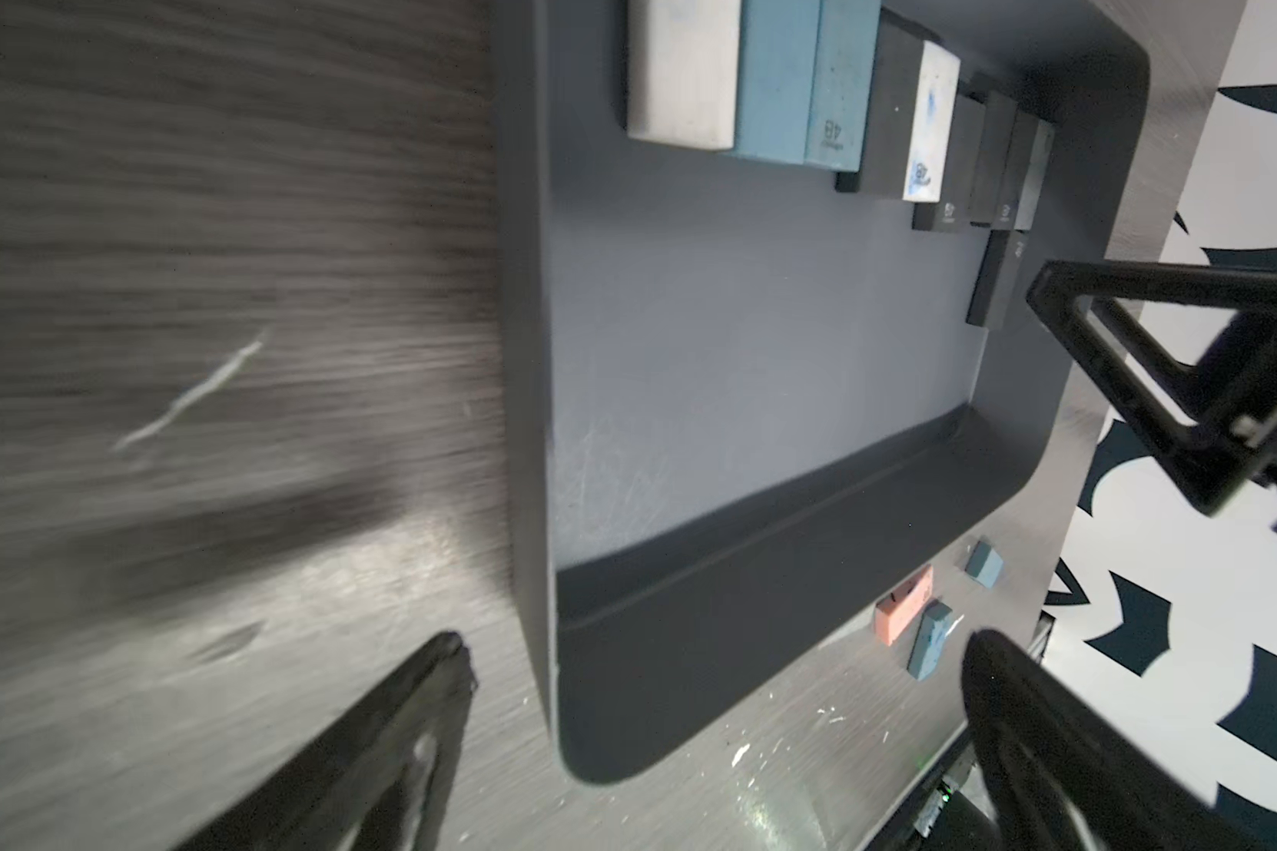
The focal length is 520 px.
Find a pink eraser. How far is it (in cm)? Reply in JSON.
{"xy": [911, 606], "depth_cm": 30.2}
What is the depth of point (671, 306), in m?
0.14
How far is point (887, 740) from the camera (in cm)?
37.4
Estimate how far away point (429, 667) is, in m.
0.08
